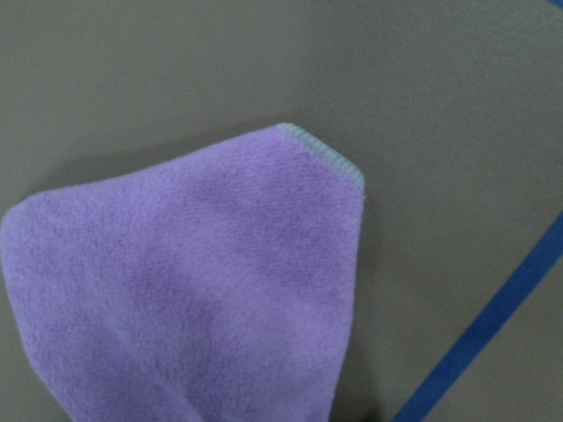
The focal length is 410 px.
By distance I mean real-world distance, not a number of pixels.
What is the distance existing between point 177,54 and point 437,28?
3.52 inches

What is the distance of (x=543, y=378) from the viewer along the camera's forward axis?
14.7cm

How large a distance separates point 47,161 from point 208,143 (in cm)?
7.0

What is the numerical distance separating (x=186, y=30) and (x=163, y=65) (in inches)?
0.59

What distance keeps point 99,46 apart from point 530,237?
0.169m

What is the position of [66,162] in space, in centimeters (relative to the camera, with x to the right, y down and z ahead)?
(-8.7, -1.9, 16.3)

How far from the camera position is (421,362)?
155 mm

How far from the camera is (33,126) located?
16.4 cm

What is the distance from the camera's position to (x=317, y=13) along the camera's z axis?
13.6cm

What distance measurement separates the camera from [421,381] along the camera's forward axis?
156 millimetres

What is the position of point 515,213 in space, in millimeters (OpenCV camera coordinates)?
(79, 1, 137)

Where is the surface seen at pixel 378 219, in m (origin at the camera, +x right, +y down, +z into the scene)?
(0.034, 0.003, 0.146)

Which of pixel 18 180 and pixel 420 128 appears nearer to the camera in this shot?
pixel 420 128

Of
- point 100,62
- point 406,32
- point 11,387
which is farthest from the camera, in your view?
point 11,387

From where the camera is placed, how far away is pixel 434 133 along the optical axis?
0.137 metres

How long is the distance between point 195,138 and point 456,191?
0.094 m

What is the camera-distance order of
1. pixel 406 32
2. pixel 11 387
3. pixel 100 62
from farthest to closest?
1. pixel 11 387
2. pixel 100 62
3. pixel 406 32

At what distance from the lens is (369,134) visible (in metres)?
0.140

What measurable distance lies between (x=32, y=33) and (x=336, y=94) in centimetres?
11.9

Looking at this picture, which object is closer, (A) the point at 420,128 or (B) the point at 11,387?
(A) the point at 420,128

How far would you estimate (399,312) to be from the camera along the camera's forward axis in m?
0.152

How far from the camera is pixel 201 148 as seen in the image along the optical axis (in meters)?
0.150

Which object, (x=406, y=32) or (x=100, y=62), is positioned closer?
(x=406, y=32)
